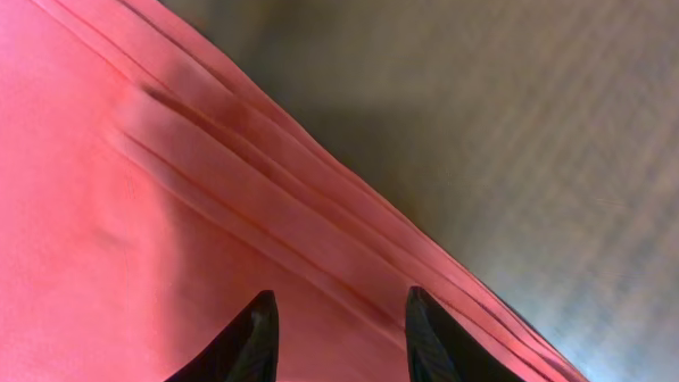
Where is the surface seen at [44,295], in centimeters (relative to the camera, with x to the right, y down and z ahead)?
(-10.0, 3.5, 12.4)

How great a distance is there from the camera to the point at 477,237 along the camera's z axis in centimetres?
10.5

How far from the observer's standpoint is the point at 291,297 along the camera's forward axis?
112mm

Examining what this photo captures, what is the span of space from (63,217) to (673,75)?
191mm

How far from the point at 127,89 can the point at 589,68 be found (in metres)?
0.142

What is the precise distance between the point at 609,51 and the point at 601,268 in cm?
6.1

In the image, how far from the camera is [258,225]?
113 mm

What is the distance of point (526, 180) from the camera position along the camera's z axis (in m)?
0.104

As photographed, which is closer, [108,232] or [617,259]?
[617,259]

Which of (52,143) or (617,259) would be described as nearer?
(617,259)

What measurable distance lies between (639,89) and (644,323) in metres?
0.064

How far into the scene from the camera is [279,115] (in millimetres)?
114

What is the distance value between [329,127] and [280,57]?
0.092ft

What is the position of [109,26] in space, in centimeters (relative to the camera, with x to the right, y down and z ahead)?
(-7.7, -5.5, 12.2)

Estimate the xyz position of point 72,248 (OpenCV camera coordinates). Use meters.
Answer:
(-0.090, 0.019, 0.123)

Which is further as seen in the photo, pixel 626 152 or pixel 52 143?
pixel 52 143

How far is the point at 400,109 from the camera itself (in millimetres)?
110

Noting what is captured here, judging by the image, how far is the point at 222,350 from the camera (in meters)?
0.064

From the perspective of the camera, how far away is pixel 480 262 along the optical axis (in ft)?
0.345

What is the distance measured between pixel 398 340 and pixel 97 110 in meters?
0.122

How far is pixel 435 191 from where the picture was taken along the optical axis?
108 millimetres
